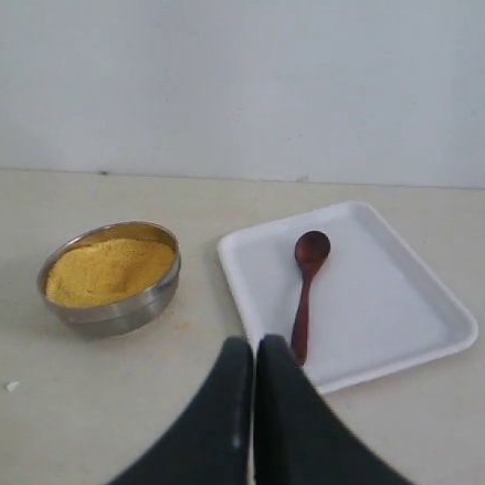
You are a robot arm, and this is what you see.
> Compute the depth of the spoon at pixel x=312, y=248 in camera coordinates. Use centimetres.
The camera is 60.1 cm from the spoon at pixel x=312, y=248.
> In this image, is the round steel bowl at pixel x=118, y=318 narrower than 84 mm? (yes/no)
No
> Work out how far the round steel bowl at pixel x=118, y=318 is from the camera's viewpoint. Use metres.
Estimated at 0.501 m.
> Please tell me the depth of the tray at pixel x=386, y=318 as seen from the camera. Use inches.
I'd say 20.3 in.
